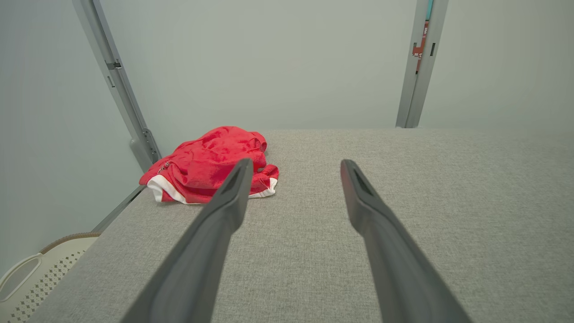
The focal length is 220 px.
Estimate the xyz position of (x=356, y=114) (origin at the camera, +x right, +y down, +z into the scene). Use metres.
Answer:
(0.237, -0.139, 0.740)

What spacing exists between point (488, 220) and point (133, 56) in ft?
3.231

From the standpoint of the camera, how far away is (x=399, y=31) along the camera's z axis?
0.605m

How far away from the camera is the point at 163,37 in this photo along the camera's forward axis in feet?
2.261

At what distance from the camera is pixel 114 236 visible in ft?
0.887

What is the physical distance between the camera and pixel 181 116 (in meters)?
0.830

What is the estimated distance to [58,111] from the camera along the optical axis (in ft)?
1.745

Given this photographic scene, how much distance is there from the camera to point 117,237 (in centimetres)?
26.5

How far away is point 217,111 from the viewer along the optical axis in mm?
801

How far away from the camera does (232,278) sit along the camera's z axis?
8.09 inches

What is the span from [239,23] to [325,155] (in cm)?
52.8

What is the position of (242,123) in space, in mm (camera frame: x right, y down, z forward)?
(-162, -119, 811)

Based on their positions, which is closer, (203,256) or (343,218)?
(203,256)

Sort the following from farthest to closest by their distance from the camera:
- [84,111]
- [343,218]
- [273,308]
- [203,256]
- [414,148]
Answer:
1. [84,111]
2. [414,148]
3. [343,218]
4. [273,308]
5. [203,256]

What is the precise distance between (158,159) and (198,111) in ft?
1.017

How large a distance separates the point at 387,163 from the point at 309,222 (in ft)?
0.539

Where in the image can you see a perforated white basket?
(36,278)

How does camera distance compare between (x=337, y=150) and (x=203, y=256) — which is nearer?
(x=203, y=256)
